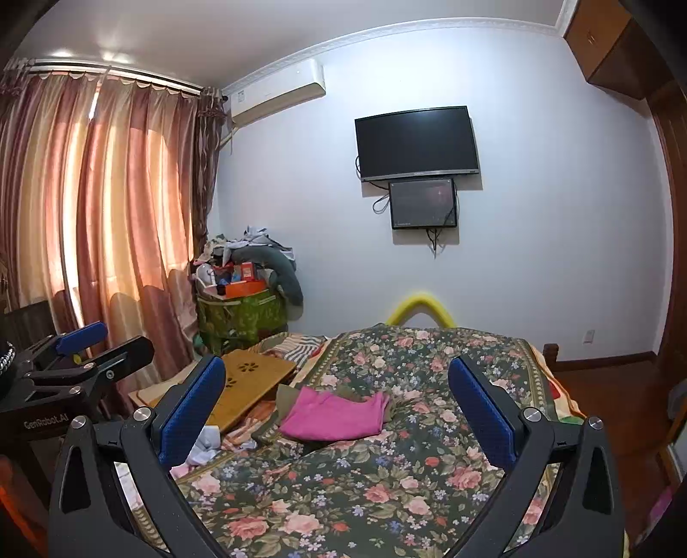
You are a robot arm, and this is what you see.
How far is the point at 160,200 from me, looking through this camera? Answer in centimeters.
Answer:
158.5 centimeters.
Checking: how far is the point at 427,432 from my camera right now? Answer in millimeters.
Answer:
471 millimeters.
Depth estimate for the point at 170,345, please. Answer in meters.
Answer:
1.549 meters.
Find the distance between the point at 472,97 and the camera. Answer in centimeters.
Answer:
120.1 centimeters.
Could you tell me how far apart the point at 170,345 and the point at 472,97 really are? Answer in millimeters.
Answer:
2600 millimeters.
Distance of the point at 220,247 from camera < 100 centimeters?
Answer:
No.
